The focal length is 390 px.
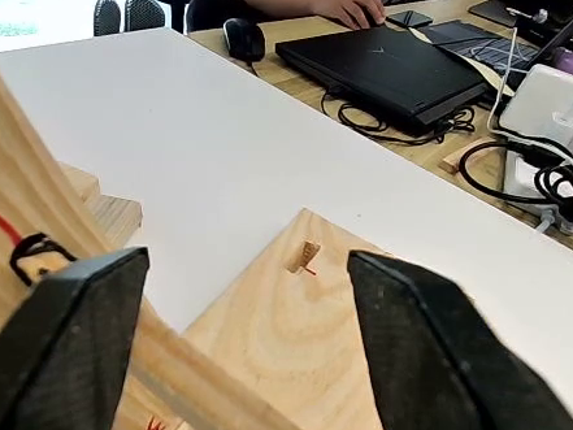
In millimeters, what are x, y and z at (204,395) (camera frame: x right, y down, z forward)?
(-22, 48, 101)

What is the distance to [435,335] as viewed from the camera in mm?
62

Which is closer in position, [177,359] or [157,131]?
[177,359]

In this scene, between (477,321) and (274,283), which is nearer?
(477,321)

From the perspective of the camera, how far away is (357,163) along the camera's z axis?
387 mm

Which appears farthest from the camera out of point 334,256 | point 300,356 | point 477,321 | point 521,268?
point 521,268

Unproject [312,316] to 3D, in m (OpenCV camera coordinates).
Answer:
(0.014, 0.056, 0.215)

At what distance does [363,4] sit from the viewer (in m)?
0.811

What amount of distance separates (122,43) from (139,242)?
317 mm

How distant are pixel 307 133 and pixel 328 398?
0.280 metres

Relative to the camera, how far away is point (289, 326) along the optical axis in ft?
0.678

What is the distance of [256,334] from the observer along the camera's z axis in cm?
19.9

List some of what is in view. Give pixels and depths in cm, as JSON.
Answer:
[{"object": "thin crossbar", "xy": [222, 415], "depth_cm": 9.6}]

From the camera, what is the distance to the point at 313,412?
0.580ft

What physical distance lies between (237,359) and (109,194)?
166 millimetres

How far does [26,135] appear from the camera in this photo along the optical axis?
0.313 feet

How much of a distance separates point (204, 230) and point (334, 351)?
12.6cm

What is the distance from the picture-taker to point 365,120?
0.487 metres
